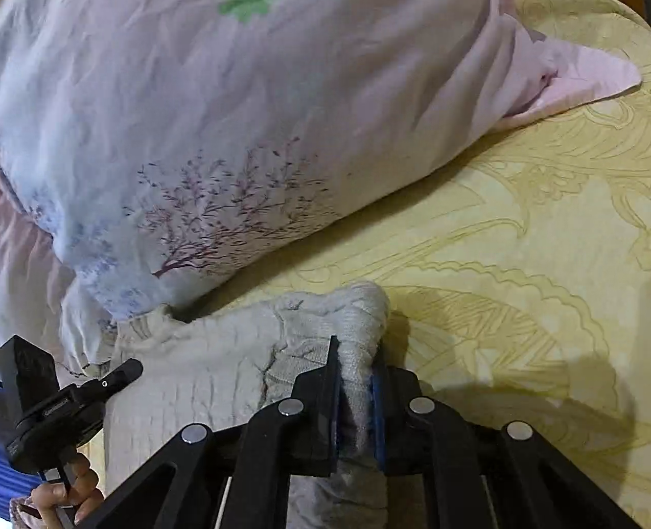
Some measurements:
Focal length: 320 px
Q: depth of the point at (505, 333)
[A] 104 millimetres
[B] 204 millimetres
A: A
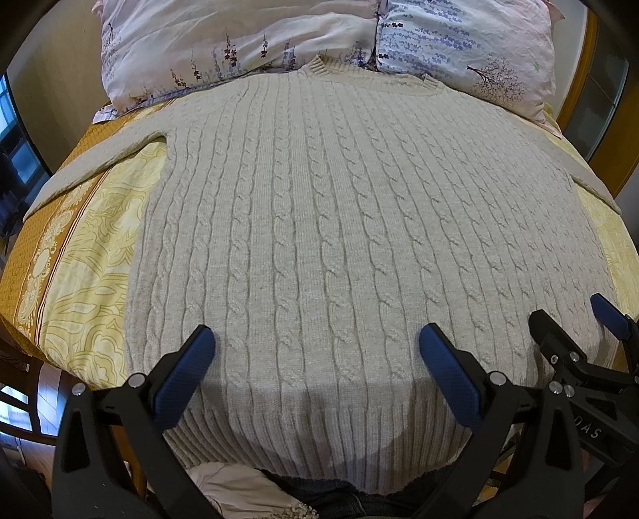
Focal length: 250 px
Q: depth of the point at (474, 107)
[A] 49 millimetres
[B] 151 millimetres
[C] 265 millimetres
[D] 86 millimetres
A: C
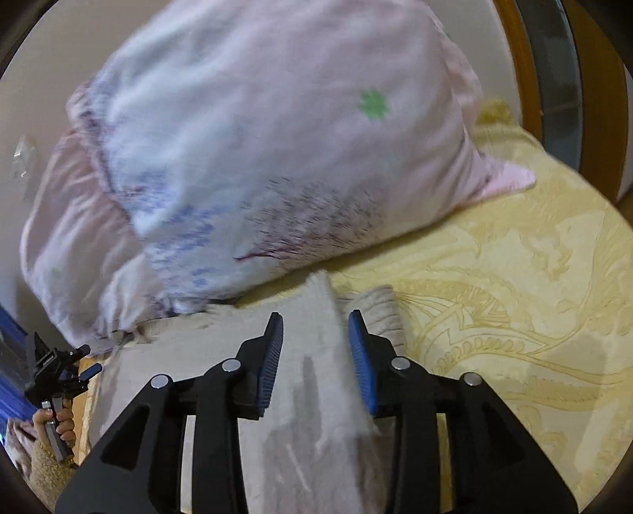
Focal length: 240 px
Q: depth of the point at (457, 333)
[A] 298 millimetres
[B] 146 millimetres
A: B
